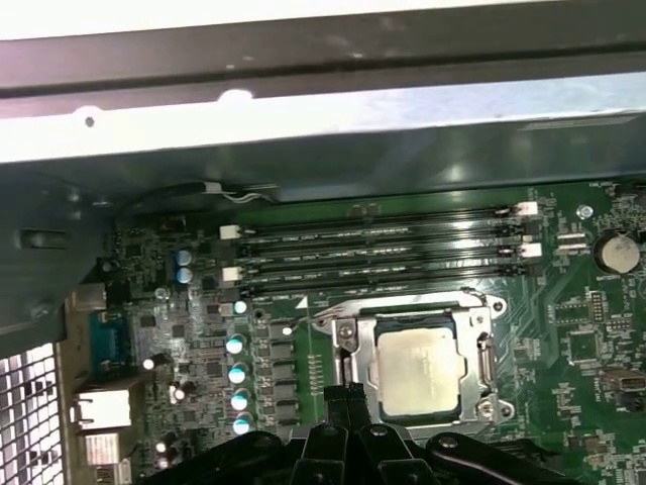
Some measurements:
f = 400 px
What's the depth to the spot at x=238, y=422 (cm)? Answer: 20 cm
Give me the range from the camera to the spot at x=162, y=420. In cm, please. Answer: 21 cm
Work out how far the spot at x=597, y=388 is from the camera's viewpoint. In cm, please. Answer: 21 cm
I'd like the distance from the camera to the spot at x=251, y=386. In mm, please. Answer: 210 mm
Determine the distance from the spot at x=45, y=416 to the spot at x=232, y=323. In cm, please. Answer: 9 cm
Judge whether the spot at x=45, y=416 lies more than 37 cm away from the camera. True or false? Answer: false
